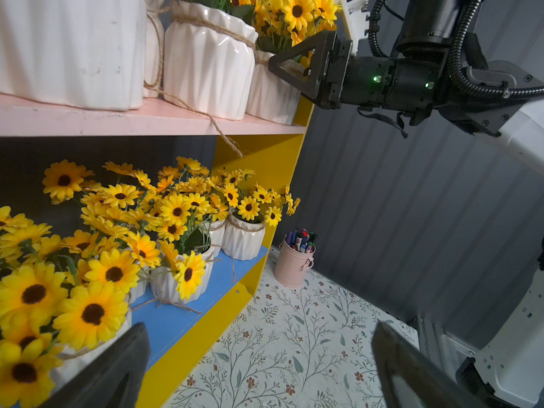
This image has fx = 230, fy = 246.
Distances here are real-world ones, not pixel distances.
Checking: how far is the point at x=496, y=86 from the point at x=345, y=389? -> 51.2 cm.
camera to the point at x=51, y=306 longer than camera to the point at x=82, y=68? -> Yes.
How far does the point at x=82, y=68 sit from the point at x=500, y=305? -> 93.2 cm.
